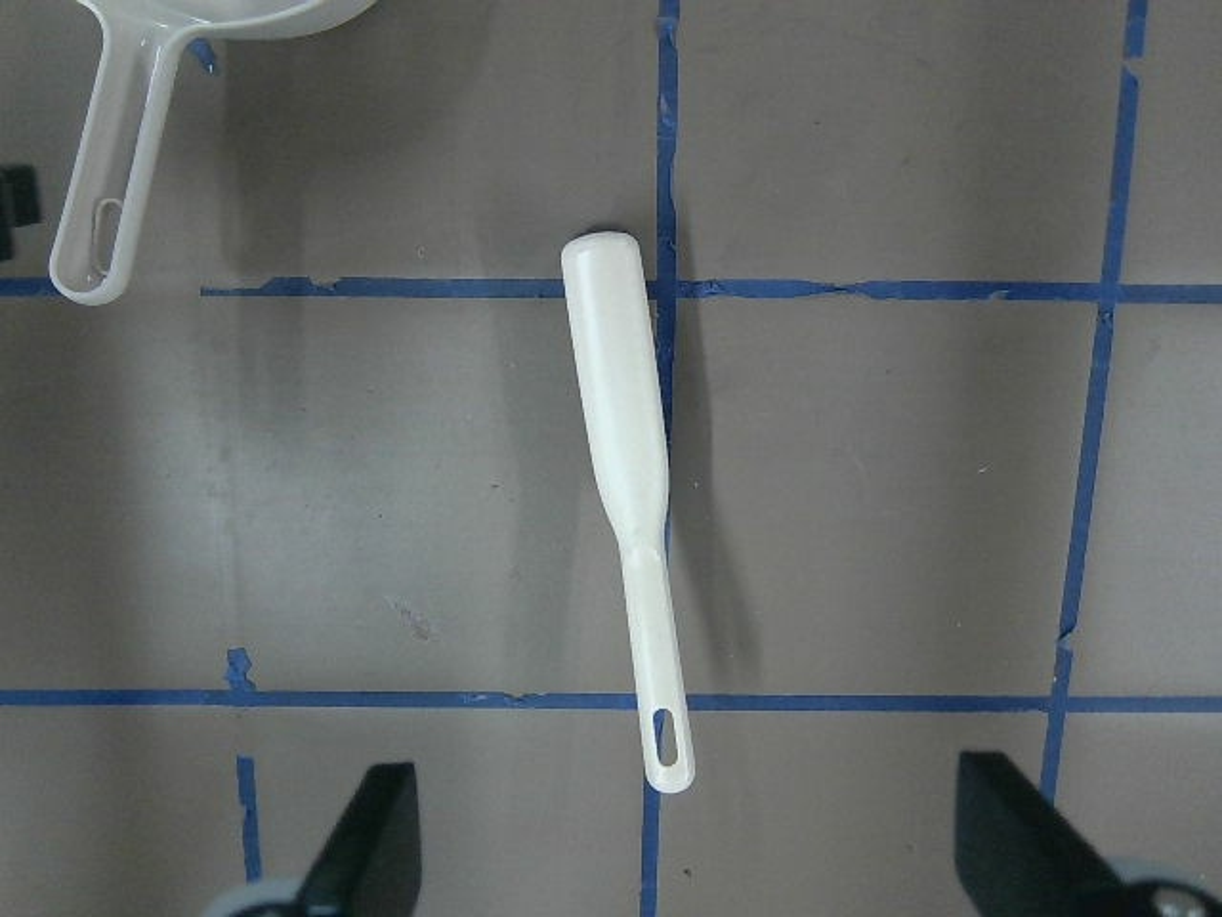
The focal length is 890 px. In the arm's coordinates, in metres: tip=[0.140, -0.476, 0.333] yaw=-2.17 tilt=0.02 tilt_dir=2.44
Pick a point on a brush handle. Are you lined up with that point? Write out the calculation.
Brush handle: at (604, 277)
Going straight down, the gripper lands at: (641, 495)
Error right in the picture ~ -0.016 m
Error up in the picture ~ 0.109 m
Picture right, in the arm's axes = (cos(yaw), sin(yaw)) = (cos(-2.17), sin(-2.17)) = (-0.564, -0.826)
Picture up, in the arm's axes = (-sin(yaw), cos(yaw)) = (0.826, -0.564)
Move = error right * picture right + error up * picture up = -0.016 * (-0.564, -0.826) + 0.109 * (0.826, -0.564) = (0.099, -0.048) m
Target = tip + move = (0.140, -0.476) + (0.099, -0.048) = (0.239, -0.524) m
Distance to move = sqrt(0.099**2 + (-0.048)**2) = 0.110 m
Lined up (within 0.02 m)? 0.110 >= 0.02, so no
